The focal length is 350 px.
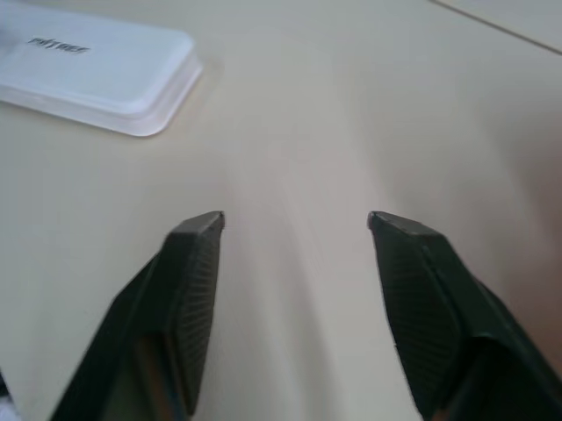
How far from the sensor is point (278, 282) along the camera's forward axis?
0.16 meters

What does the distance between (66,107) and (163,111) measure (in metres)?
0.06

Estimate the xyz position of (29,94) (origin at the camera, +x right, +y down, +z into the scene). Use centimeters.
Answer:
(-14.6, -6.8, 20.2)

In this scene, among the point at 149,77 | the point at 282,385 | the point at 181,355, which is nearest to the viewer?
the point at 181,355

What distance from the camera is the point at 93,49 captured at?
0.697ft

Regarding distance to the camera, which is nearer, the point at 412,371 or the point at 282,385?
the point at 412,371

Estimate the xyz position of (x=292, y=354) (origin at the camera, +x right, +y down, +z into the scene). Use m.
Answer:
(0.007, 0.063, 0.149)

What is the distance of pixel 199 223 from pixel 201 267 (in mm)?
15

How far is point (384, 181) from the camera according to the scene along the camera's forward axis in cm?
19.3

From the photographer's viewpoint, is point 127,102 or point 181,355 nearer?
point 181,355

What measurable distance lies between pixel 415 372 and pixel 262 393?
0.293 feet

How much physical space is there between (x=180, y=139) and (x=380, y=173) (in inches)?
4.80

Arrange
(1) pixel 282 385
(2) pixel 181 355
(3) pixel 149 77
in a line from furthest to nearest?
1. (3) pixel 149 77
2. (1) pixel 282 385
3. (2) pixel 181 355

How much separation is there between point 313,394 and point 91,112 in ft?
0.62

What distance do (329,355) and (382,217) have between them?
3.12 inches

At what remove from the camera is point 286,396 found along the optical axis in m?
0.14

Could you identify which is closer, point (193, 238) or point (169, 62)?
point (193, 238)

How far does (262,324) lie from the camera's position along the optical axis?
0.16 m

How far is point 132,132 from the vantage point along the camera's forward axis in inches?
7.99

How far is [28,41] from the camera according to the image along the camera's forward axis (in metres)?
0.22

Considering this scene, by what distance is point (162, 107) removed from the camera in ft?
0.66

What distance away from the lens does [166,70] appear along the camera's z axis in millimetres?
202

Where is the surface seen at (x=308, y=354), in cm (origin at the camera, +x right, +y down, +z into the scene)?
(1.4, 6.2, 14.8)
